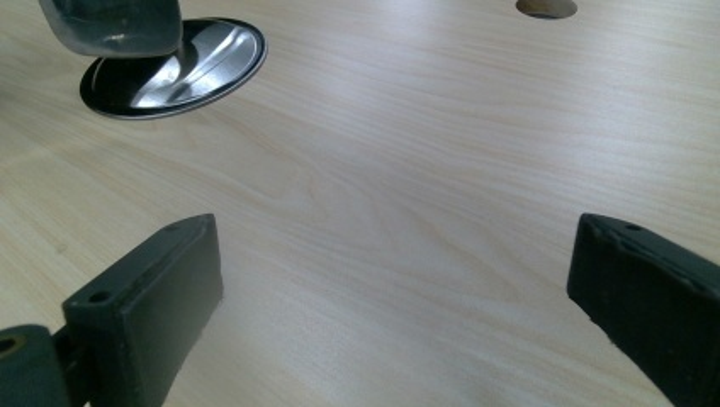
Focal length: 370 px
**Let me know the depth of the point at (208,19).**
About 333 mm.

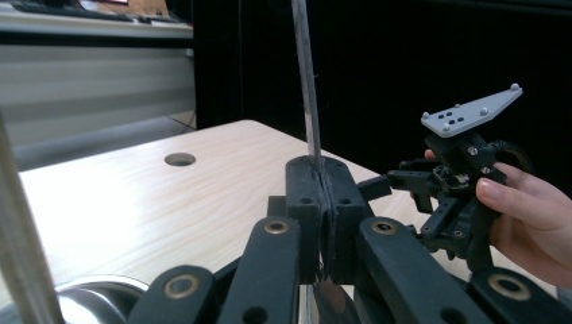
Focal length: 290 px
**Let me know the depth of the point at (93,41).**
About 1020 mm.

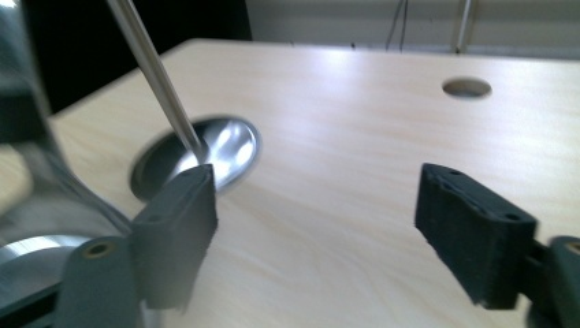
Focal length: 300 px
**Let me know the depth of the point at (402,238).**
About 210 mm.

